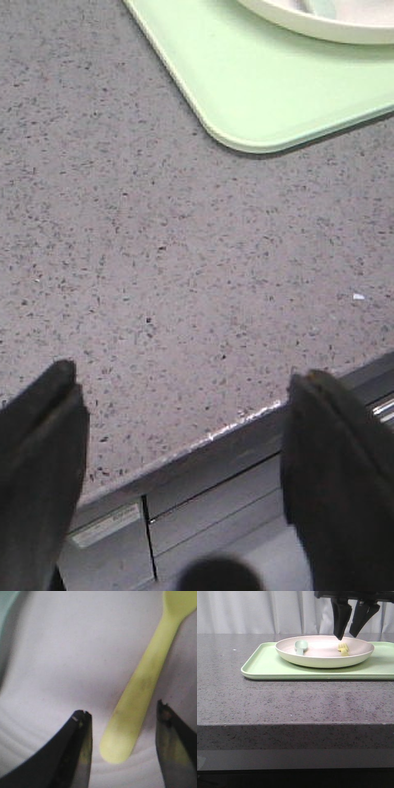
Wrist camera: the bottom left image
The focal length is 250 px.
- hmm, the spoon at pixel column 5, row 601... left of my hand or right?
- Left
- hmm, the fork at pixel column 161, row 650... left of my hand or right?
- Right
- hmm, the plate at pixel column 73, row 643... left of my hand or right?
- Left
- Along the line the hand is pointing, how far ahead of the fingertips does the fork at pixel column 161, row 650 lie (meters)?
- Roughly 0.058 meters
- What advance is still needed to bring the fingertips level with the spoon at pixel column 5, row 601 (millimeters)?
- Roughly 69 millimeters
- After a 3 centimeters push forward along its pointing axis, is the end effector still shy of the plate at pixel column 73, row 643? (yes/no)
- Yes
